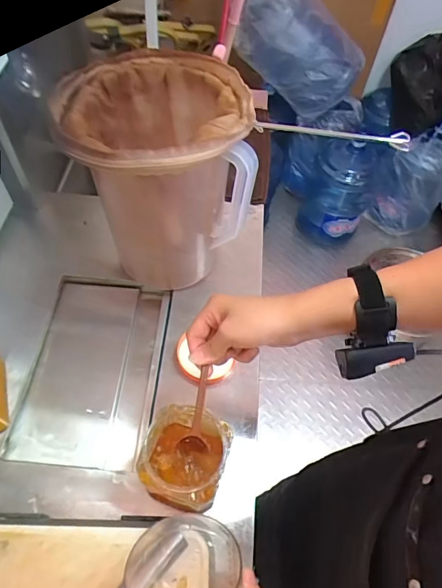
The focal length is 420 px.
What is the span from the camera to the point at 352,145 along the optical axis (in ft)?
4.76

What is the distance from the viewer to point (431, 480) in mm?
315

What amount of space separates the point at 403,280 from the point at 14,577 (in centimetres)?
49.2

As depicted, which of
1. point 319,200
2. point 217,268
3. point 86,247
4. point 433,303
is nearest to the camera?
point 433,303

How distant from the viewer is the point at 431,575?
0.897ft

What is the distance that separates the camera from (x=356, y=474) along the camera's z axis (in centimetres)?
43.1

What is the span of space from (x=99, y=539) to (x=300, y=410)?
1015mm

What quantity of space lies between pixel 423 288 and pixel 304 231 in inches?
56.45

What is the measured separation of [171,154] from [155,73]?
196 mm

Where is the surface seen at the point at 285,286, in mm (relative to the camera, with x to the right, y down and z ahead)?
(245, -28, 1587)

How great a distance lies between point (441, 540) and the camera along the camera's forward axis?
278 millimetres

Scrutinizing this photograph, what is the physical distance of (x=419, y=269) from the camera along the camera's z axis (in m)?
0.37

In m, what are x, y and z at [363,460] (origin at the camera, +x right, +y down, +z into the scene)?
(0.150, 0.176, 0.441)

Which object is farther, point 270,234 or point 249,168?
point 270,234

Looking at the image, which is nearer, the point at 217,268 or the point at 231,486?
the point at 217,268

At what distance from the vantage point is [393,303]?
371 millimetres

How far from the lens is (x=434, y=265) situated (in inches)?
14.34

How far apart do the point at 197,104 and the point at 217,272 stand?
25.5cm

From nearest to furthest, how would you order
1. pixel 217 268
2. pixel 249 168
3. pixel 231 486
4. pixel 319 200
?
pixel 249 168 → pixel 217 268 → pixel 231 486 → pixel 319 200

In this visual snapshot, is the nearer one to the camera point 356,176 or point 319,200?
point 356,176

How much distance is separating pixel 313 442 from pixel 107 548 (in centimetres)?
97.4

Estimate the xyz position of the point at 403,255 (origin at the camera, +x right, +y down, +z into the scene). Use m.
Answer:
(0.627, -0.131, 1.431)

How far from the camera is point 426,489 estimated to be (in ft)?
1.02
